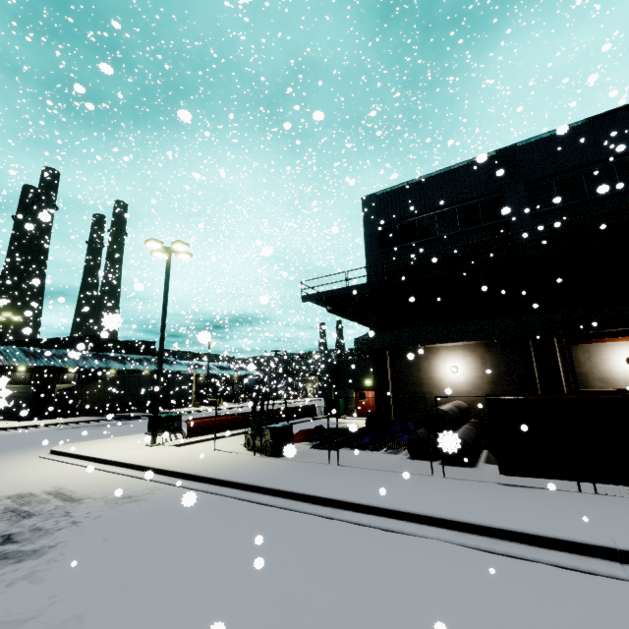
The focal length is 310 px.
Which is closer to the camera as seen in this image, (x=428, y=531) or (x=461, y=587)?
(x=461, y=587)

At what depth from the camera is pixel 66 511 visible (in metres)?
7.48

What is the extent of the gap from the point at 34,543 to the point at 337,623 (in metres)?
5.98

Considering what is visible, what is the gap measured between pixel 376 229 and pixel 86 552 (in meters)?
19.4

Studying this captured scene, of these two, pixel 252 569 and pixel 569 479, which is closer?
pixel 252 569

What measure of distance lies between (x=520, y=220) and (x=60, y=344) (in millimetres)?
50157

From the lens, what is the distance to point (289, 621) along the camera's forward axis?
3.75 metres

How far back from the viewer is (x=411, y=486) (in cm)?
783

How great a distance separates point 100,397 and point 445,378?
113ft

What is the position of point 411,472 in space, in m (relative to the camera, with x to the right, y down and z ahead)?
(2.97, 4.83, 9.63)

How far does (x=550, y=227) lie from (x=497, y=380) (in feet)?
24.3

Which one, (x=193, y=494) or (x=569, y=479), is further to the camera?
(x=569, y=479)

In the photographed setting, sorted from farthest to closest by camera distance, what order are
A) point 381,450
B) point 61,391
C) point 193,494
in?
point 61,391
point 381,450
point 193,494

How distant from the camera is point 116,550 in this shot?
5.55 meters

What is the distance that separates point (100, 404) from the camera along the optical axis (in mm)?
33250

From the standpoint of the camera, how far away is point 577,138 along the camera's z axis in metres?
15.7

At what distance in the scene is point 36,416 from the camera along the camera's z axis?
123ft

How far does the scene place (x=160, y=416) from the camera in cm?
1825

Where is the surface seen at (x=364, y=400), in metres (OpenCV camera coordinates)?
(4.31, 7.46, 27.30)

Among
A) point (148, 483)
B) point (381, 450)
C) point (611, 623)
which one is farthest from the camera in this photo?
point (381, 450)

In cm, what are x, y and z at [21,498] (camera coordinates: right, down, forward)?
(-793, 498, 850)

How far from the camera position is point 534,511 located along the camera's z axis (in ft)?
20.0

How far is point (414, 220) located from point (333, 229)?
13.8 m
